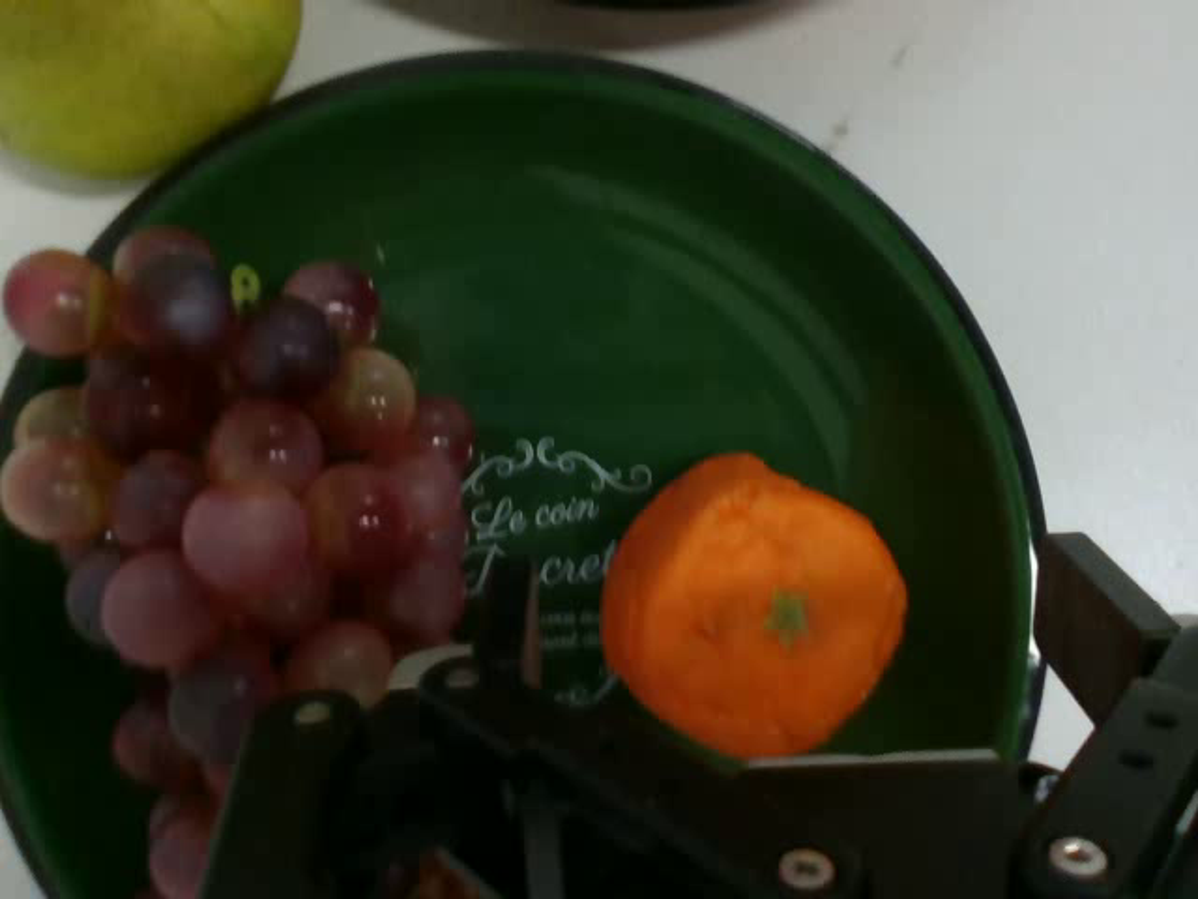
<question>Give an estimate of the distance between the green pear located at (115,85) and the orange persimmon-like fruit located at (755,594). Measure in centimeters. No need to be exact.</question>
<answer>approx. 16 centimetres</answer>
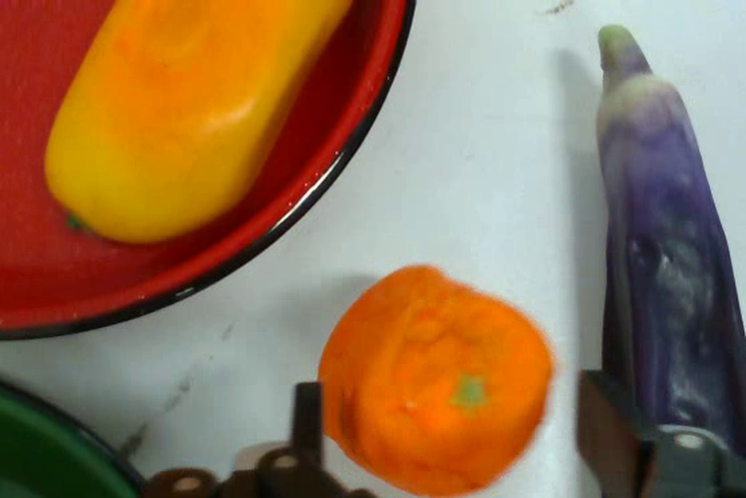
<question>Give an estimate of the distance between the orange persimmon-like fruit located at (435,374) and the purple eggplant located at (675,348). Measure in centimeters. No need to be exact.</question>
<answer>approx. 6 centimetres</answer>
